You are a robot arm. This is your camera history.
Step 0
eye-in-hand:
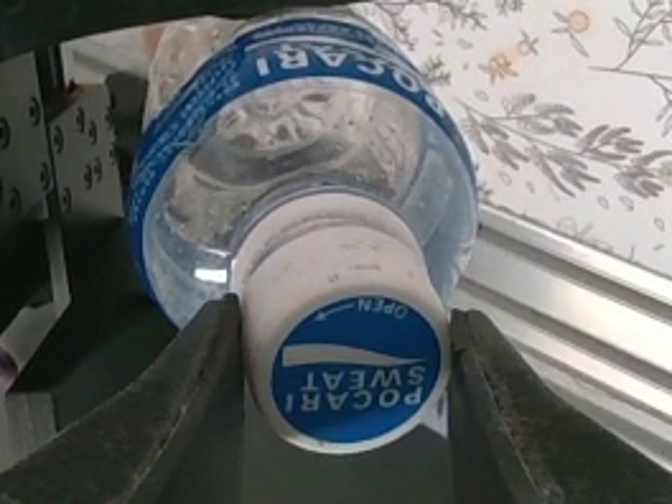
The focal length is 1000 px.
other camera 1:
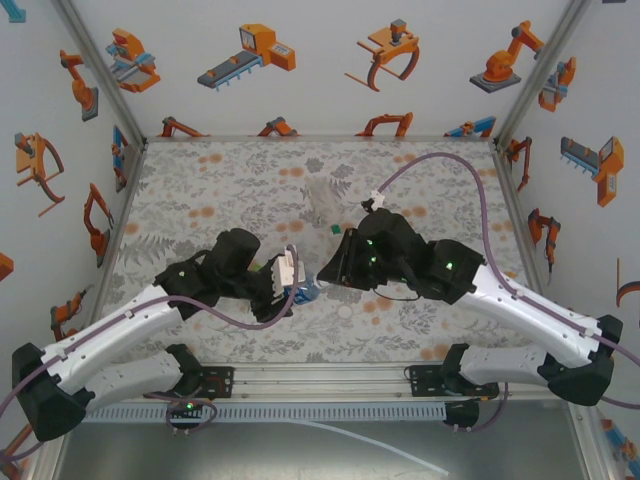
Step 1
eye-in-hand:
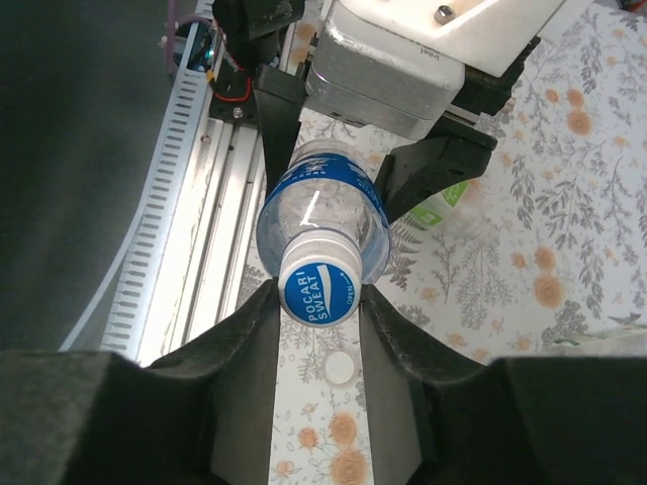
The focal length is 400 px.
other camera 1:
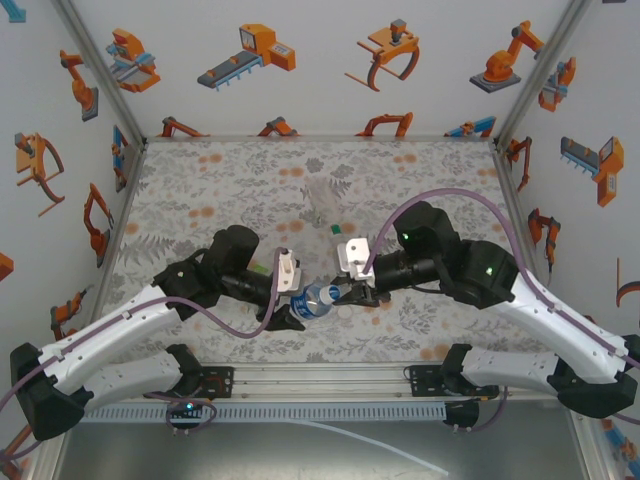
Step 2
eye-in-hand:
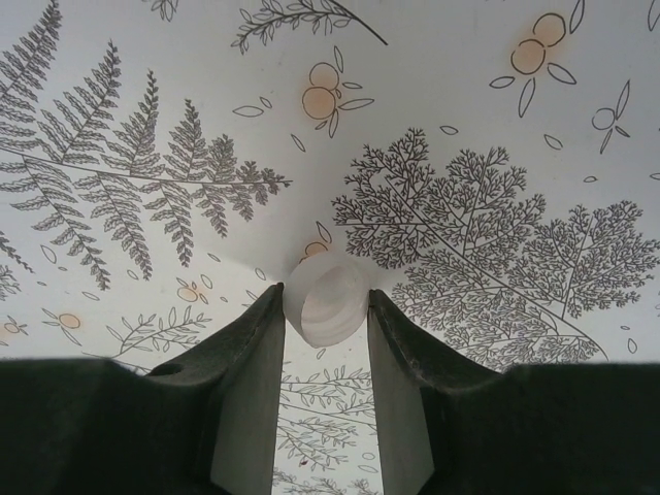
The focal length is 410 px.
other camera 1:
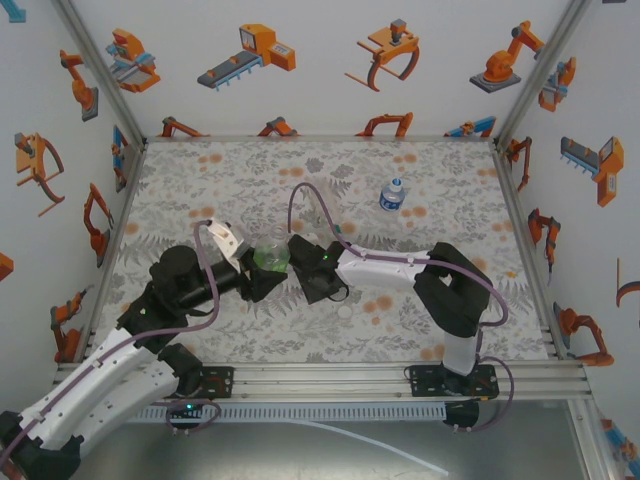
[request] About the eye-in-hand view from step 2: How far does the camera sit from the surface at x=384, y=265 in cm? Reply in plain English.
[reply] From where the picture was taken, the surface at x=384, y=265 is about 15.2 cm away.
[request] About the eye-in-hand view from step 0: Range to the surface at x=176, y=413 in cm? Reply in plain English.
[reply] The z-distance from the camera to the surface at x=176, y=413 is 10.1 cm.
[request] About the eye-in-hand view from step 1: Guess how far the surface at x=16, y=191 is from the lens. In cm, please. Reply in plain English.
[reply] The surface at x=16, y=191 has a depth from the camera of 43.0 cm.
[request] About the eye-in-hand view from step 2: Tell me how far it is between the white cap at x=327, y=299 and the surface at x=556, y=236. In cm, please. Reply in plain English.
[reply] Measured point to point, the white cap at x=327, y=299 and the surface at x=556, y=236 are 8.5 cm apart.
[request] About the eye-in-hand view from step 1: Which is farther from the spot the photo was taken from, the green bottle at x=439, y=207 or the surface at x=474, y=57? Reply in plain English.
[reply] As for the green bottle at x=439, y=207 and the surface at x=474, y=57, the farther away is the green bottle at x=439, y=207.
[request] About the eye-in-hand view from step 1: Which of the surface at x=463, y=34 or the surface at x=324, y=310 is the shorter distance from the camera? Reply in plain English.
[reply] From the camera's viewpoint, the closer of the surface at x=463, y=34 and the surface at x=324, y=310 is the surface at x=463, y=34.
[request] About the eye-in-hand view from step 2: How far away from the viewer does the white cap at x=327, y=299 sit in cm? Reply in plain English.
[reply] The white cap at x=327, y=299 lies at roughly 15.0 cm from the camera.
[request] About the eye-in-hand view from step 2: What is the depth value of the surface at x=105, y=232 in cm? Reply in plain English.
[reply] The distance from the camera to the surface at x=105, y=232 is 15.0 cm.
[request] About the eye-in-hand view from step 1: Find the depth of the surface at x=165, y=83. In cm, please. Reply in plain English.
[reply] Looking through the camera, the surface at x=165, y=83 is about 48.8 cm away.
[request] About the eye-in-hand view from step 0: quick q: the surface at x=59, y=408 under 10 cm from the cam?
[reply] no
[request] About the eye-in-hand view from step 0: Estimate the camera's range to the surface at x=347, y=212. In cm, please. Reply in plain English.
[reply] Looking through the camera, the surface at x=347, y=212 is about 14.8 cm away.
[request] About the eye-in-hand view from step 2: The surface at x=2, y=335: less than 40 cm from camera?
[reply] yes
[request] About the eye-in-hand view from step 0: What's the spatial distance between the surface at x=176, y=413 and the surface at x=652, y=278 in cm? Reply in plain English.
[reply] The 3D distance between the surface at x=176, y=413 and the surface at x=652, y=278 comes to 33.0 cm.
